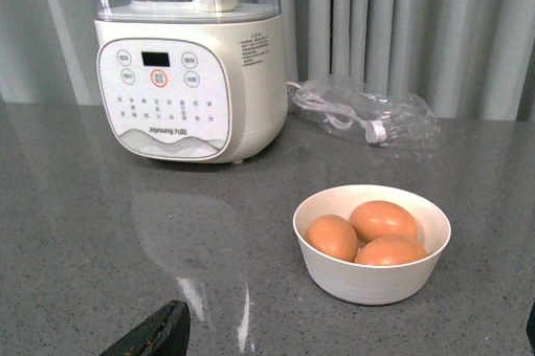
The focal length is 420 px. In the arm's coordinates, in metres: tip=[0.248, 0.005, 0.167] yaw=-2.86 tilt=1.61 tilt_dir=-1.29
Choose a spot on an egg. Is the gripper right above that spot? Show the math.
Egg: pixel (383, 219)
Spot straight below the gripper: below the picture
Offset right in the picture ≈ 0.042 m
Offset up in the picture ≈ 0.215 m
Picture right, in the arm's axes = (cos(yaw), sin(yaw)) = (cos(-2.86), sin(-2.86)) = (-0.961, -0.278)
Picture up, in the arm's axes = (-sin(yaw), cos(yaw)) = (0.278, -0.961)
Move = offset right × picture right + offset up × picture up = 0.042 × (-0.961, -0.278) + 0.215 × (0.278, -0.961) = (0.019, -0.218) m
New position = tip + move = (0.248, 0.005) + (0.019, -0.218) = (0.267, -0.213) m
Length of the move = √(0.019² + (-0.218)²) = 0.219 m
Lined up (within 0.02 m)? 0.219 ≥ 0.02, so no
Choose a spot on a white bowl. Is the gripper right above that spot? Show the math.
White bowl: pixel (366, 285)
Spot straight below the gripper: below the picture
Offset right in the picture ≈ 0.022 m
Offset up in the picture ≈ 0.150 m
Picture right, in the arm's axes = (cos(yaw), sin(yaw)) = (cos(-2.86), sin(-2.86)) = (-0.961, -0.278)
Picture up, in the arm's axes = (-sin(yaw), cos(yaw)) = (0.278, -0.961)
Move = offset right × picture right + offset up × picture up = 0.022 × (-0.961, -0.278) + 0.150 × (0.278, -0.961) = (0.021, -0.150) m
New position = tip + move = (0.248, 0.005) + (0.021, -0.150) = (0.269, -0.145) m
Length of the move = √(0.021² + (-0.150)²) = 0.151 m
Lined up (within 0.02 m)? 0.151 ≥ 0.02, so no
